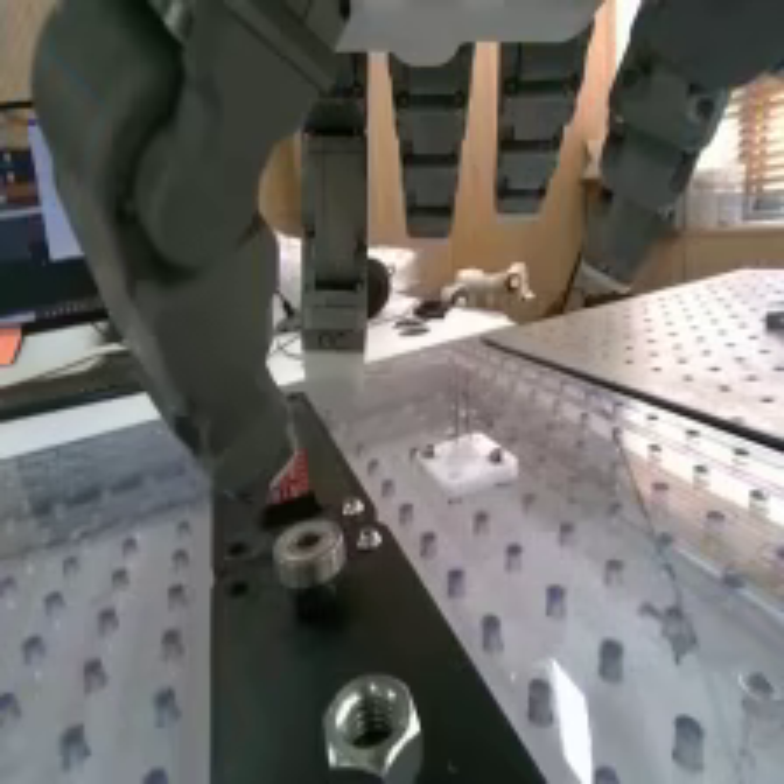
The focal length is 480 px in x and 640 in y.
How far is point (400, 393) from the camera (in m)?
0.357
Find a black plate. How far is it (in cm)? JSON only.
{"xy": [446, 649], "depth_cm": 13.3}
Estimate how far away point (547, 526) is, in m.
0.189
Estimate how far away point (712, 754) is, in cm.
10.7
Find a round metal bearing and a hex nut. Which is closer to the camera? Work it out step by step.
Round metal bearing: at (313, 554), depth ≈ 14.9 cm
Hex nut: at (372, 726), depth ≈ 10.0 cm
Compare the depths: 10.0 < 14.9
Answer: hex nut
